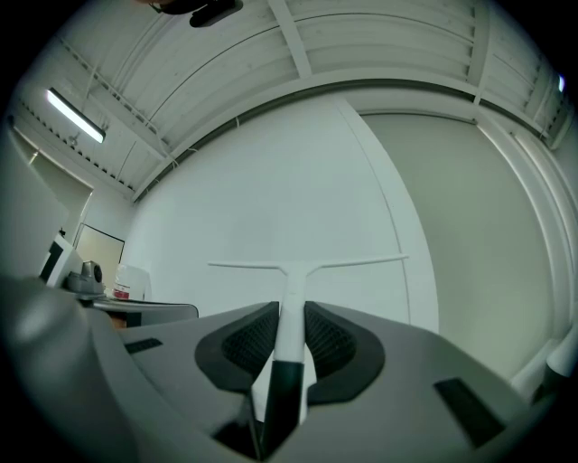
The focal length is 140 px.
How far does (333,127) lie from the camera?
62.6 centimetres

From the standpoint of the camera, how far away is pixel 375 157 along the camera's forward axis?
46.7cm

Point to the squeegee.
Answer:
[291, 299]

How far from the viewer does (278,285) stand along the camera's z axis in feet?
1.349

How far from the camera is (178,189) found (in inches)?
41.81

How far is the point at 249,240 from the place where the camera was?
51.3cm

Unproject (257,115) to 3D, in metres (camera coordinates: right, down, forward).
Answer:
(-0.356, -1.184, 1.111)

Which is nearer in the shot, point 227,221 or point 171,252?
point 227,221

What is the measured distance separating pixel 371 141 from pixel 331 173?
0.892ft

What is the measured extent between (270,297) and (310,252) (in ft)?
0.628

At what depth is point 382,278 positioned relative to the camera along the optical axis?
32.2 centimetres

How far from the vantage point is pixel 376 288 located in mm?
318

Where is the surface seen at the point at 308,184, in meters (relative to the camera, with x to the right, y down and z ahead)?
(0.062, -0.192, 0.526)

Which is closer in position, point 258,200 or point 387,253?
point 387,253

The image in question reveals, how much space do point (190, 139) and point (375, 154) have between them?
1881 mm

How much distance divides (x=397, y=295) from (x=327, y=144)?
2.212 feet

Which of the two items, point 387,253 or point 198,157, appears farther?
point 198,157

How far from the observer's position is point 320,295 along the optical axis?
0.361 metres
